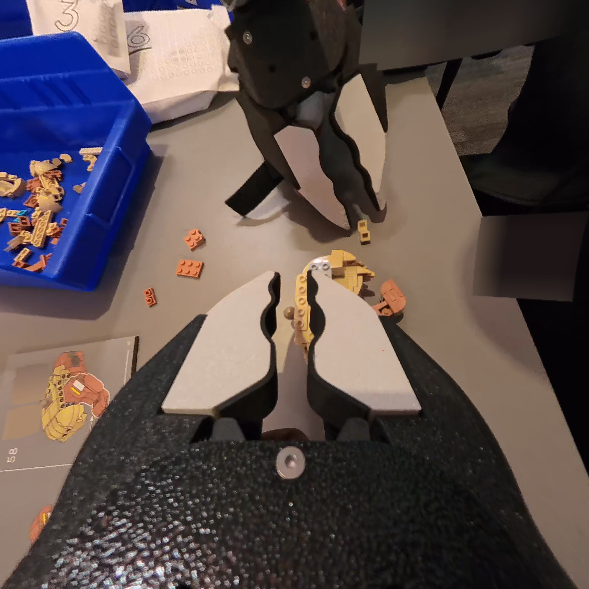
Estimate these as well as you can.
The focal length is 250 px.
**What is the depth value of the surface at x=226, y=19 (centimetres)? Round it.**
30

**Would you say the surface at x=463, y=99 or the surface at x=267, y=118 is farther from the camera?**
surface at x=463, y=99

**What is the depth value of the surface at x=414, y=119 (centimetres)? Round it.**
26

**Which one is closer to the lens, the surface at x=554, y=350 or the surface at x=377, y=98, in this image?**
surface at x=377, y=98

**Where along the depth axis is the surface at x=282, y=129, counting from the camera (centimetres)? Round it.**
18

